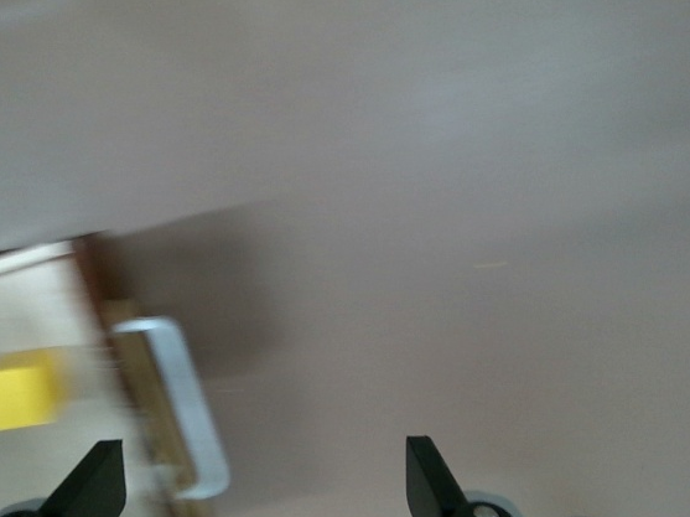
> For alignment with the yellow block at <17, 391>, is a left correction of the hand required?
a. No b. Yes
b. Yes
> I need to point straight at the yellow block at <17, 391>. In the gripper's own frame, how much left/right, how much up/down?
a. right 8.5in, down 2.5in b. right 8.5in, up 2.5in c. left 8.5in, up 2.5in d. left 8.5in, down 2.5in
d. left 8.5in, down 2.5in
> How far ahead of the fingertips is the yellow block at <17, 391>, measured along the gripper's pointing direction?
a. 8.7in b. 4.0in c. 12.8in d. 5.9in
a. 8.7in
